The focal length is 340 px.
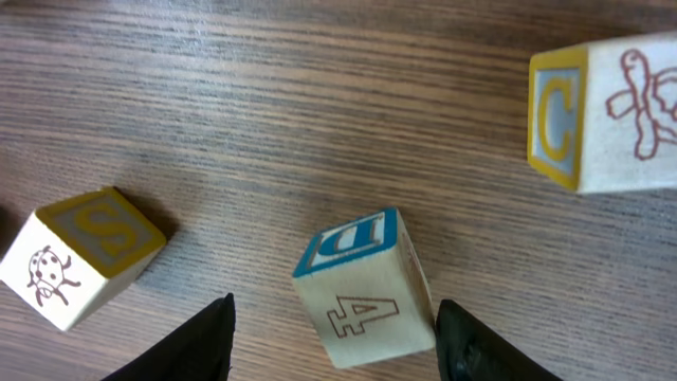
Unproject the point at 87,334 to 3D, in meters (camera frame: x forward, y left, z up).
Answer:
(0.152, 0.111, -0.065)

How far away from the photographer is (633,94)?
2.68 inches

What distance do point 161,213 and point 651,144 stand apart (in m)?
0.145

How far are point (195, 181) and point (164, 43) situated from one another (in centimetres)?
4.7

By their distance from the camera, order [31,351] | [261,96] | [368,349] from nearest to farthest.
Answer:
[368,349], [261,96], [31,351]

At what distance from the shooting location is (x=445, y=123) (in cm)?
10.7

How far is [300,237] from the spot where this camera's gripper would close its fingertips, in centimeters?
3.7

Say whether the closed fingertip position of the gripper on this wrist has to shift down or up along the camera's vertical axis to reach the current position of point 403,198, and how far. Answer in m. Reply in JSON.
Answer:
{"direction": "up", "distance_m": 0.032}

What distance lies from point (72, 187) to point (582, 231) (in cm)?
18.6

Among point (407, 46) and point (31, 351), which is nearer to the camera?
point (407, 46)

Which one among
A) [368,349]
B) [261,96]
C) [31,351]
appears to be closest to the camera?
[368,349]

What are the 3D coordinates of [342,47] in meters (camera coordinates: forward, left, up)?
(0.107, -0.002, 0.044)

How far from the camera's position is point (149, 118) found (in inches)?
4.78

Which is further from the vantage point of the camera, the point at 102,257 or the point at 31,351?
the point at 31,351

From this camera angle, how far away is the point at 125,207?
0.125m

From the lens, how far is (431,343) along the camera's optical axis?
0.090 metres

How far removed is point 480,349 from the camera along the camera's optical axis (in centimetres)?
6.7

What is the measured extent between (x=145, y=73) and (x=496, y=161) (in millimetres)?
121

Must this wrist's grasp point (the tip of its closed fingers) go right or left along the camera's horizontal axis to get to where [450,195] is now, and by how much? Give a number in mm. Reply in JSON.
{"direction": "right", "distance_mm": 38}

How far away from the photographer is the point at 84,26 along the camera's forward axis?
4.58 inches

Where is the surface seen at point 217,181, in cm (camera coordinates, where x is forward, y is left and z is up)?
(12.5, 4.3, 0.3)

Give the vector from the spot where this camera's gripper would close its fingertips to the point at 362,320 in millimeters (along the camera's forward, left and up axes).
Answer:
(-6, -7, 1)

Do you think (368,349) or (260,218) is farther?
(260,218)

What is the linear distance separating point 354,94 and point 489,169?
0.161 ft

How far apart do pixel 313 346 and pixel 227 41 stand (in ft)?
0.385

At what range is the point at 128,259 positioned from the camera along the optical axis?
113mm

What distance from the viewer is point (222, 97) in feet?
0.382
